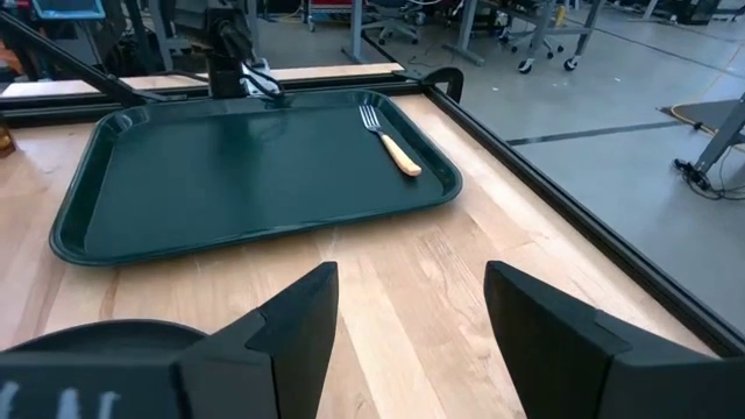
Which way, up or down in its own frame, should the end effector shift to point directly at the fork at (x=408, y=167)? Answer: Move the gripper down.
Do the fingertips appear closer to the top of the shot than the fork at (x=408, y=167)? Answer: No.
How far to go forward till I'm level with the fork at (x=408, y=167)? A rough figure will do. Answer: Looks like 38 cm.
